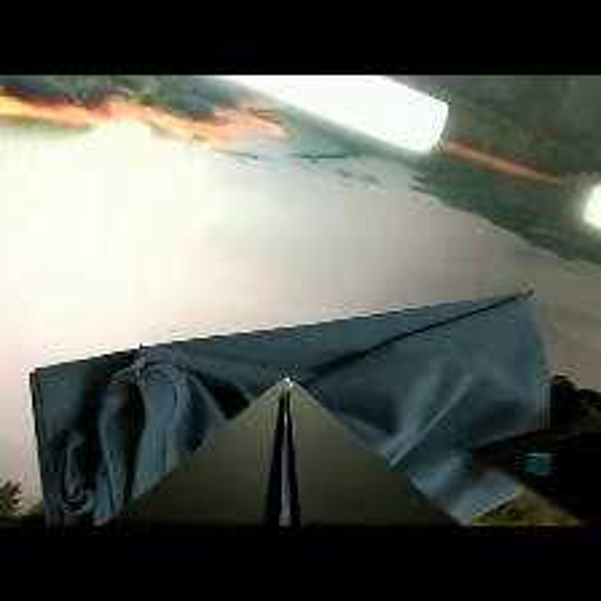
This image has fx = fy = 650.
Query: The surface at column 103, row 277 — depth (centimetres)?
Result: Roughly 35.4 cm from the viewpoint.
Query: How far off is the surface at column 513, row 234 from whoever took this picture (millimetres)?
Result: Around 446 mm.
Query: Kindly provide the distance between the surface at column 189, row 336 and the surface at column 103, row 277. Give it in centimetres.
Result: About 6.2 cm apart.
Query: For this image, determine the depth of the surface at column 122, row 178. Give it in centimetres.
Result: Roughly 34.1 cm from the viewpoint.
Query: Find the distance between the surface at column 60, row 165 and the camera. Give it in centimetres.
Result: About 33.0 cm.
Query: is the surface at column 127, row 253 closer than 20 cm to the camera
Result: no
